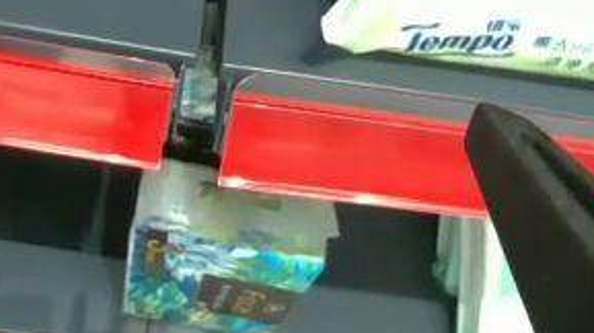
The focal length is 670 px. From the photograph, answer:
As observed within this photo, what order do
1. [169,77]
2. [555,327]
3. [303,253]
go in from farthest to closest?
[303,253] > [169,77] > [555,327]

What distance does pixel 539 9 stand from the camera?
26.6cm

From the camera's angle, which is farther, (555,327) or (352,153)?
(352,153)

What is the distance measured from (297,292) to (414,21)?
12.50 inches

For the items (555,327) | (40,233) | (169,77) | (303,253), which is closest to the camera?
(555,327)

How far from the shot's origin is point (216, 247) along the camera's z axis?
0.476 metres

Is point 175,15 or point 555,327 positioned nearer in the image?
point 555,327

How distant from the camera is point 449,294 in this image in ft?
2.355

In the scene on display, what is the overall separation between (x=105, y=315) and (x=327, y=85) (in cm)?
43.4

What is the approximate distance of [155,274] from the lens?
1.731ft

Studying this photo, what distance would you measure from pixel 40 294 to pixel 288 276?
0.261 meters

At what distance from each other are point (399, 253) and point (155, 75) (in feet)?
1.699

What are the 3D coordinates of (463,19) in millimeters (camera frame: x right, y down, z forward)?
(60, -55, 265)

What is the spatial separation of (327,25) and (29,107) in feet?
0.383

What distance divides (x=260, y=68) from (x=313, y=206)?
23.2cm

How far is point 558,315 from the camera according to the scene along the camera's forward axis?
0.344 ft

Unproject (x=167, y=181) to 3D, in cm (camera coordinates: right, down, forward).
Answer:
(-9.3, 1.1, 47.4)

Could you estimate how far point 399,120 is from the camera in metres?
0.283

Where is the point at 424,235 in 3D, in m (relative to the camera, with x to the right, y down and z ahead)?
(0.128, 0.071, 0.744)

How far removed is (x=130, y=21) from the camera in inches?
9.97

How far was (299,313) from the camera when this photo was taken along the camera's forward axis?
67.0cm

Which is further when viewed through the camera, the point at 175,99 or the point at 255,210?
the point at 255,210

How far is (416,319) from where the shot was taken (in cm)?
69.8
